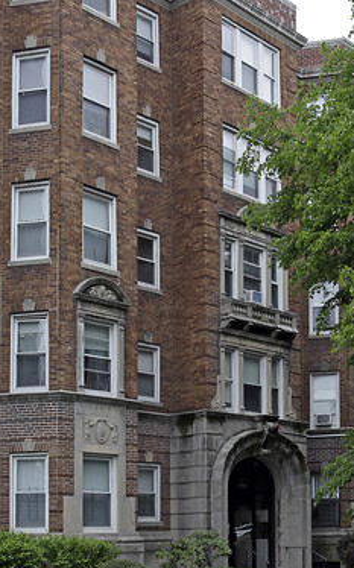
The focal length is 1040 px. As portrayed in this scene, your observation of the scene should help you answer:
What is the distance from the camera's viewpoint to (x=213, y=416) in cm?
2500

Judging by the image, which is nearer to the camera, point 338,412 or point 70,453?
point 70,453

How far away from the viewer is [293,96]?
29381 mm

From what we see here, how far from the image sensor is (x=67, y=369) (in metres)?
21.5

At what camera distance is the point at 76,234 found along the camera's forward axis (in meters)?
22.2

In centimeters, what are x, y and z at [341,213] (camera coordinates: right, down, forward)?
(228, -98, 1439)

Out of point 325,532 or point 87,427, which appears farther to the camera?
point 325,532

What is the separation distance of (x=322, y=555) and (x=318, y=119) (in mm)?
17874

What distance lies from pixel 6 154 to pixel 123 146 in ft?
9.41

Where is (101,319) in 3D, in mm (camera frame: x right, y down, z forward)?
(-1643, 771, 22531)

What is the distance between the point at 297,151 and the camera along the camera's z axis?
48.8ft

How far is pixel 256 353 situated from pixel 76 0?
9888 mm

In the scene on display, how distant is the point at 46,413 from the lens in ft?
70.0

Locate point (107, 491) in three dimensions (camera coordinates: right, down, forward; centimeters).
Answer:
(-150, 445, 2240)

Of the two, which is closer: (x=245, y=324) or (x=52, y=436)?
(x=52, y=436)

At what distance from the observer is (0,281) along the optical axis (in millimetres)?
21990

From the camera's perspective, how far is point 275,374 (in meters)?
27.7

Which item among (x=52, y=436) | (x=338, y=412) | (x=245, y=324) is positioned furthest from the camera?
(x=338, y=412)

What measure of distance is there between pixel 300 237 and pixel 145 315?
10461mm

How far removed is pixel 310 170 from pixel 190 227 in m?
11.0

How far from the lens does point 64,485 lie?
21.0m

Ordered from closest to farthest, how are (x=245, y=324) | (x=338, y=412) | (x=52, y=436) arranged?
(x=52, y=436)
(x=245, y=324)
(x=338, y=412)

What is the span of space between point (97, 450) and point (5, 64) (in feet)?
28.1
